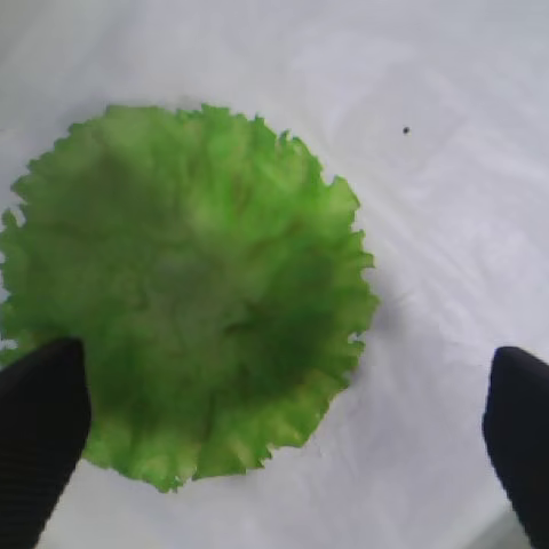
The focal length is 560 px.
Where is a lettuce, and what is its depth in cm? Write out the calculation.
Position in the image: (184, 286)
Endpoints: (1, 303), (372, 292)
Size in the image = sqrt((372 - 1)^2 + (303 - 292)^2) = 371 px
True size ≈ 11.4 cm
Depth = focal length * true size / size in the image = 560 * 11.4 / 371 = 17.2 cm
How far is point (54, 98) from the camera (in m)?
0.194
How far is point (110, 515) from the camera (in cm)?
19.5
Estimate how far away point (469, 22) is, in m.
0.177
